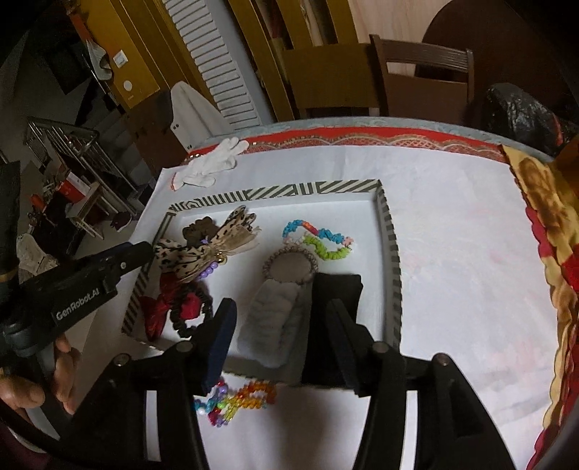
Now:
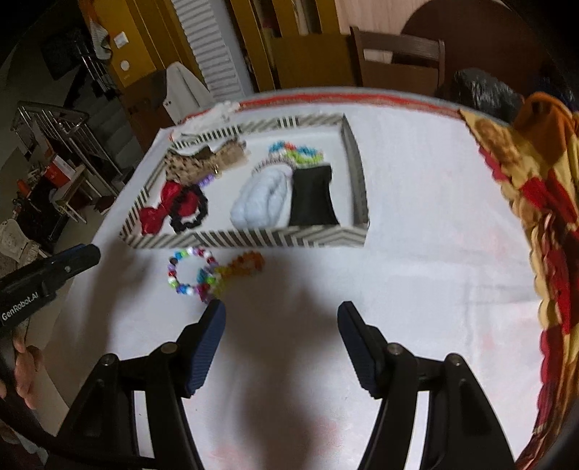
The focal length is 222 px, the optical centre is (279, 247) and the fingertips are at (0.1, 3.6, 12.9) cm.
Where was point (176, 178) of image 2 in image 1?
[172, 272]
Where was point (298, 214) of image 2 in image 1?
[315, 360]
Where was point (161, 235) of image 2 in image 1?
[164, 339]
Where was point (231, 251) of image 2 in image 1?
[239, 376]
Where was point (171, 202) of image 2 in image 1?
[171, 299]
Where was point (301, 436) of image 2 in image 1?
out of view
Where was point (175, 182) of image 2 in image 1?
[173, 275]
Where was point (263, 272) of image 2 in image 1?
[275, 404]
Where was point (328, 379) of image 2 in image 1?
out of view
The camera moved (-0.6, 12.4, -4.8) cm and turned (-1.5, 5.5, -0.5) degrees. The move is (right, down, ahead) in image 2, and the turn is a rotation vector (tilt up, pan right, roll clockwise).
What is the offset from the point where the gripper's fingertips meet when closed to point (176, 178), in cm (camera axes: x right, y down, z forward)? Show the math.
Match in image 1: (172, 272)
Lens distortion: too large to triangulate
Estimated depth ≈ 29.5 cm
Right of the camera ≈ -15.5 cm
Down from the camera ≈ -10.3 cm
From the fingertips = (right, down, depth) - fingertips = (-15.5, -10.3, 29.5) - (0.1, 3.6, 12.9) = (-15.6, -13.9, 16.6) cm
Between the fingers? no
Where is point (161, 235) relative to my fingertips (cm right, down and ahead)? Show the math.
Match in image 1: (164, 339)
Lens distortion: too large to triangulate
Estimated depth ≈ 24.1 cm
Right of the camera ≈ -14.3 cm
Down from the camera ≈ -1.4 cm
From the fingertips = (right, down, depth) - fingertips = (-14.3, -1.4, 24.1) - (0.1, 3.6, 12.9) = (-14.4, -5.0, 11.2) cm
Between the fingers? no
